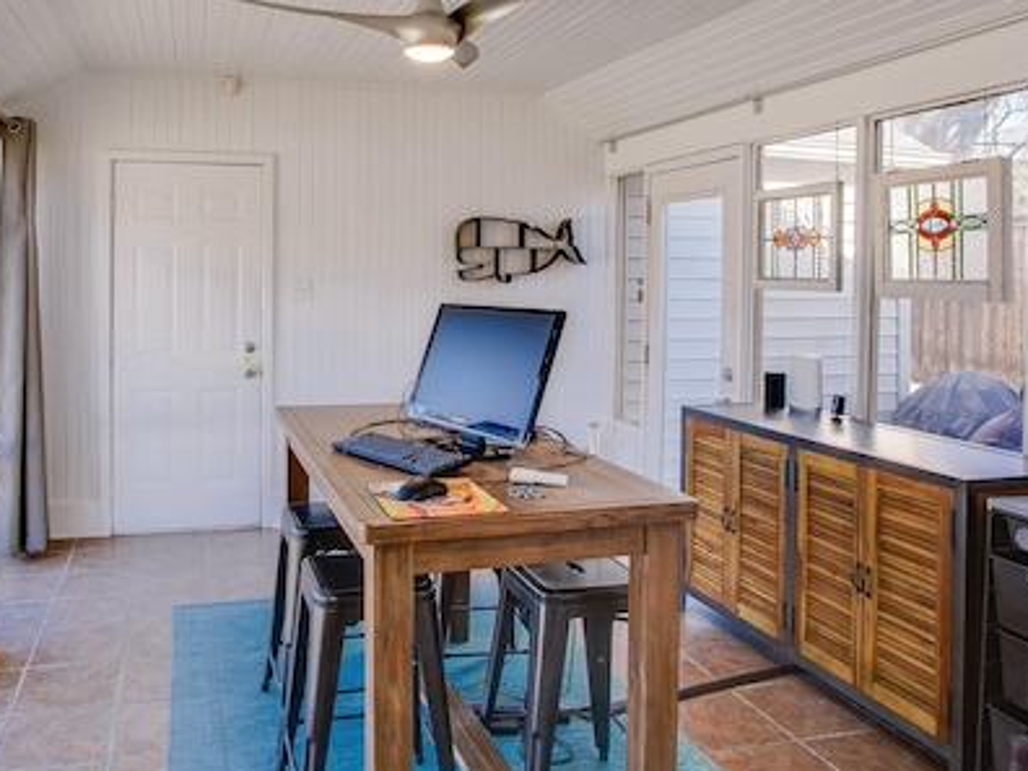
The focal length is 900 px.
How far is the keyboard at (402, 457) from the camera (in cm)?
232.2
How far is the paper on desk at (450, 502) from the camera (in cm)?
193.5
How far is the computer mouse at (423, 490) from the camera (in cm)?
198.3
